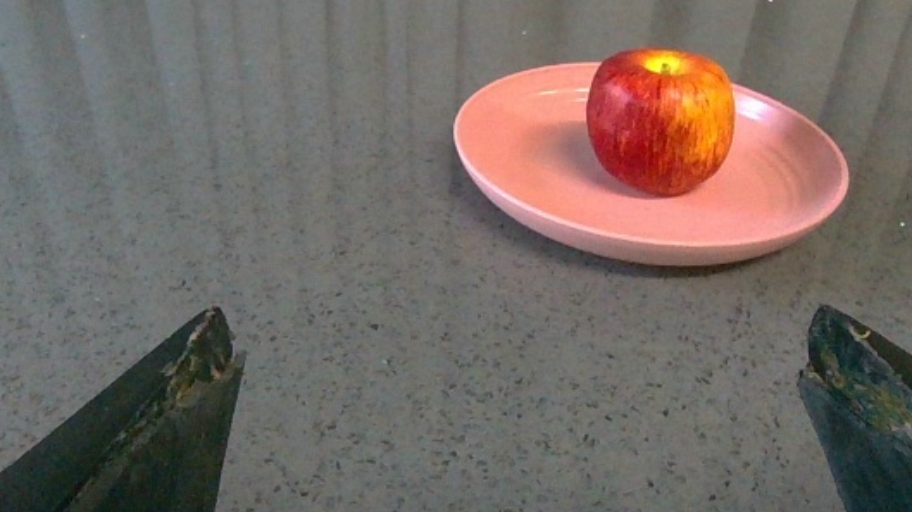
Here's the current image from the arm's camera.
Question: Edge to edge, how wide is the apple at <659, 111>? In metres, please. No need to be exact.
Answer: approx. 0.07 m

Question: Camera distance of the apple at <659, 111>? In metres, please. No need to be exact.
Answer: approx. 0.31 m

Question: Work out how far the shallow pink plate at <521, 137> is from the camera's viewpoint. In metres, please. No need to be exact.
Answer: approx. 0.39 m

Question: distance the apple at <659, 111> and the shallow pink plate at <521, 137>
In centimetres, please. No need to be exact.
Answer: approx. 10 cm

